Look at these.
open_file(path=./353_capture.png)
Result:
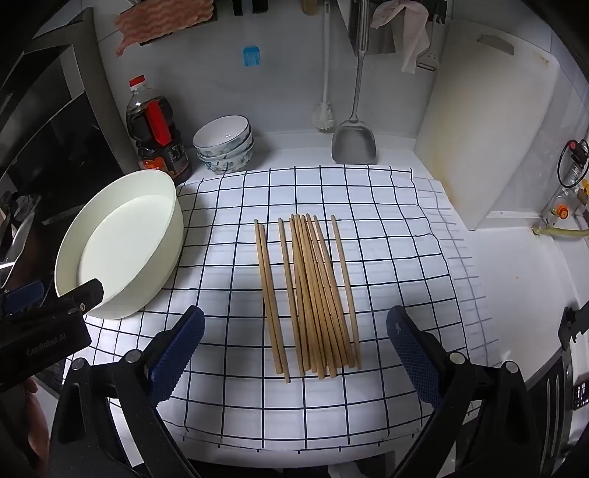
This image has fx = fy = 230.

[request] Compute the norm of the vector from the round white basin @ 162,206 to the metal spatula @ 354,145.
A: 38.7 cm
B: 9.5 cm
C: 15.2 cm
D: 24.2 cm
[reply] A
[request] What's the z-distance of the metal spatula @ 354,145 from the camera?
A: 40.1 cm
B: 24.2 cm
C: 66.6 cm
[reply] A
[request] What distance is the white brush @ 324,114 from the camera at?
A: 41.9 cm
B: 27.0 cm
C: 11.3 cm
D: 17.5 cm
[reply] A
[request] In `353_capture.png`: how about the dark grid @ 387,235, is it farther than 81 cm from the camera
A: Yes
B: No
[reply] B
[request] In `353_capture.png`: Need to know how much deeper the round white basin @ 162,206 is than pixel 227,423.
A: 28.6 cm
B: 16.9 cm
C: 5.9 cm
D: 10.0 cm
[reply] B
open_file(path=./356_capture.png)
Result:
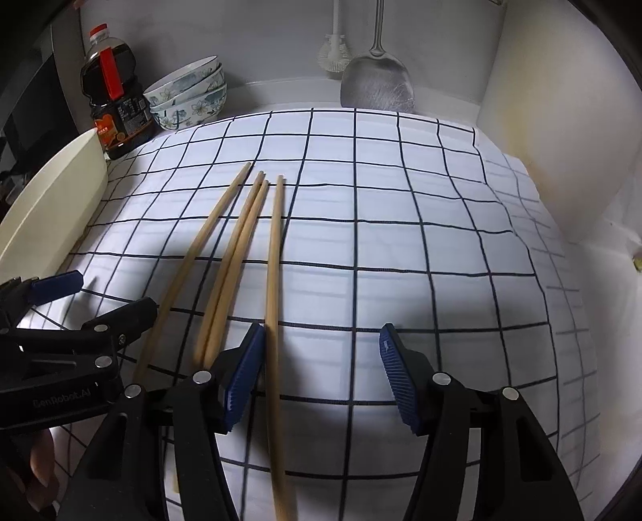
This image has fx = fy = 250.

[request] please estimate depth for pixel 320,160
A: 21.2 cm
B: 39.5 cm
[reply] A
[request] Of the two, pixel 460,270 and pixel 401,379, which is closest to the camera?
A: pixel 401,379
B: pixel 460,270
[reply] A
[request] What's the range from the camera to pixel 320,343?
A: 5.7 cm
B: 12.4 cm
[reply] B
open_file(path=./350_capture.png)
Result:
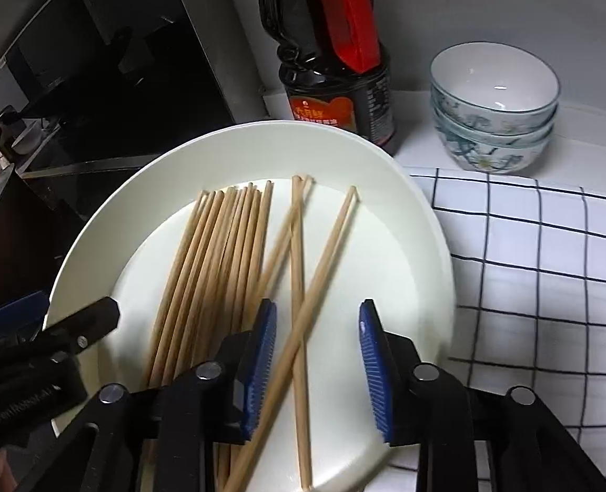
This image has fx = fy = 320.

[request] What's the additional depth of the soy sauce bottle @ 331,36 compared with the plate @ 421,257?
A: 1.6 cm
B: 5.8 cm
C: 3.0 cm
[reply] C
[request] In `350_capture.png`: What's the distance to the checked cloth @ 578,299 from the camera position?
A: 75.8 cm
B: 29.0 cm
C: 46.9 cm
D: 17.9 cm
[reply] D
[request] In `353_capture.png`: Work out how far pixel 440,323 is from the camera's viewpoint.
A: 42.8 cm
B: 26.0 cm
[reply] B
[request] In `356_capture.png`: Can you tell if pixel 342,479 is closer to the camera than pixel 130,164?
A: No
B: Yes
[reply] B
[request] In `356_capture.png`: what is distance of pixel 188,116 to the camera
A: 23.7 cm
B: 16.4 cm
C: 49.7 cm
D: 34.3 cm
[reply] A
